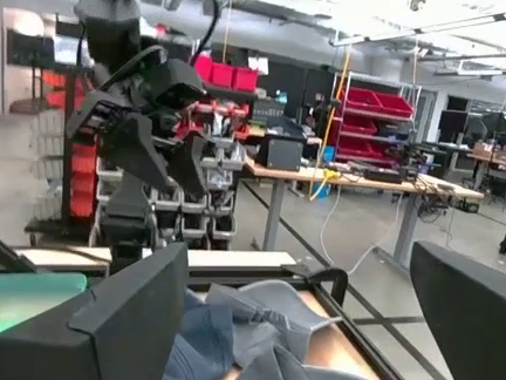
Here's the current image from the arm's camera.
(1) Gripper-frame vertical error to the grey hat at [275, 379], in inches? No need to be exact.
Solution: 12 in down.
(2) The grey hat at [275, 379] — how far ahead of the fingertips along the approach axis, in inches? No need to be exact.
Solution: 10 in.
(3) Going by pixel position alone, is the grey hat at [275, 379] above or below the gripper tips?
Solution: Below.
